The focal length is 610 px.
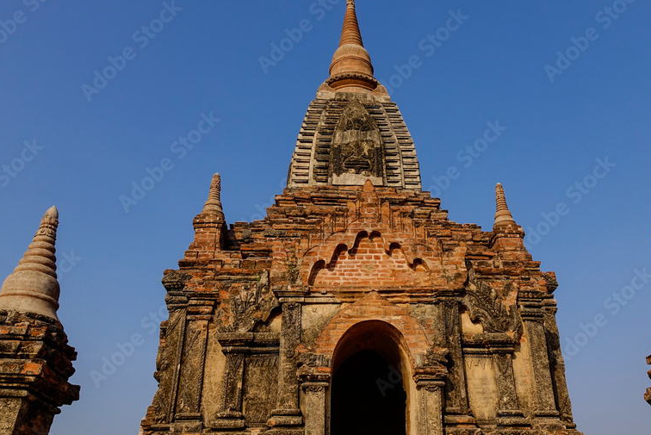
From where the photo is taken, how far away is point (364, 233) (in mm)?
13032

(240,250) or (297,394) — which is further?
(240,250)

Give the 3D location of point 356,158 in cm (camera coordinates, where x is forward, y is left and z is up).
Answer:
(2018, -103, 195)

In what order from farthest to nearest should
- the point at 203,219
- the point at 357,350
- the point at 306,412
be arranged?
the point at 203,219, the point at 357,350, the point at 306,412

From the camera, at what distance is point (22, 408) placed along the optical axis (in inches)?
397

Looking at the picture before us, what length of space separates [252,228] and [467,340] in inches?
280

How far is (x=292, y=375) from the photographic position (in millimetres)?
11815

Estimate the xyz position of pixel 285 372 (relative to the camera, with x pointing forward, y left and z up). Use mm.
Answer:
(11836, 758, -2973)

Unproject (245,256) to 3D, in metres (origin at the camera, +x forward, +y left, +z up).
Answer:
(14.90, 1.92, -0.94)

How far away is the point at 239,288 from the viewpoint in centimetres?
1357

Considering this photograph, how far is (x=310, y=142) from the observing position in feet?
69.1

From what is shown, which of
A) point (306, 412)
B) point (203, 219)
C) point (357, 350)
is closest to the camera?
point (306, 412)

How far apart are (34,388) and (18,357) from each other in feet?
2.02

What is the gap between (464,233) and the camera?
15369mm

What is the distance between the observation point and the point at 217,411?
40.8 feet

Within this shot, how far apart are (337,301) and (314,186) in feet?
22.3

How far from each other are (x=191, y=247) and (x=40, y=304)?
170 inches

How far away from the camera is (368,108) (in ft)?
72.9

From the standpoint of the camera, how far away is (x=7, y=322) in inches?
426

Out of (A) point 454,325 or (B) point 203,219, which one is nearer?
(A) point 454,325

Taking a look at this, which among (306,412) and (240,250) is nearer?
(306,412)

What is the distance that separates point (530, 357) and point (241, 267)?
6.66 meters

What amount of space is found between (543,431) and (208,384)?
22.2ft
